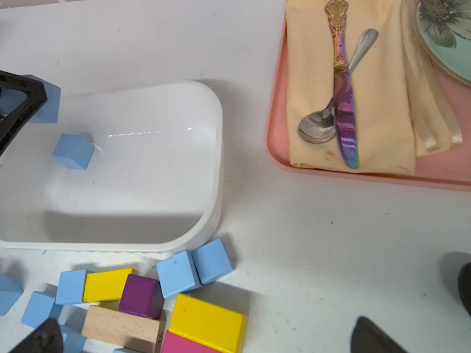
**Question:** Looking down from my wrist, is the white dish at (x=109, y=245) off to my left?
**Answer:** Yes.

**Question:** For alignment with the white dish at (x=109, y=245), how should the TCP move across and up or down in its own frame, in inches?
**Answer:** Left: 3.2 in and down: 2.8 in.

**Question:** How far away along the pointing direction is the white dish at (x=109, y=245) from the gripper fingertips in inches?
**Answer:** 4.8 in.

